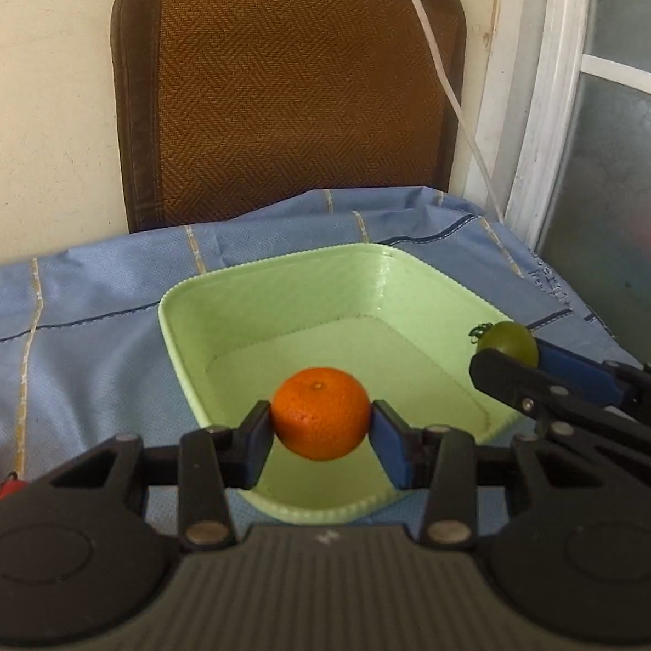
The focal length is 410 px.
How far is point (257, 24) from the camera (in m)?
0.286
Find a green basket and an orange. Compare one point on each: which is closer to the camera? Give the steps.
Green basket: pixel (373, 312), depth ≈ 30.3 cm
Orange: pixel (322, 409), depth ≈ 12.8 cm
Comparison: 12.8 < 30.3
Answer: orange
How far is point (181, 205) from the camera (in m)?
0.364
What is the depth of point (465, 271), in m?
0.385
